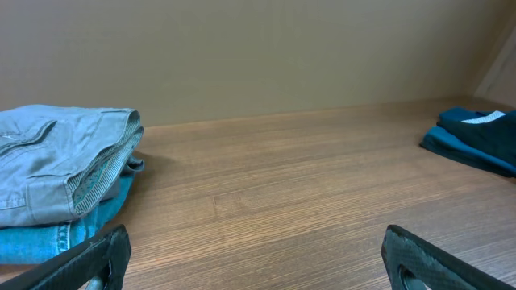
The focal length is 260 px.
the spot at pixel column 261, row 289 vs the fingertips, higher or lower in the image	lower
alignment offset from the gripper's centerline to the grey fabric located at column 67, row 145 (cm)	left 25.4 / down 7.9
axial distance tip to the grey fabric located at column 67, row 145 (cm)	23.7
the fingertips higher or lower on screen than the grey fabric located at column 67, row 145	lower
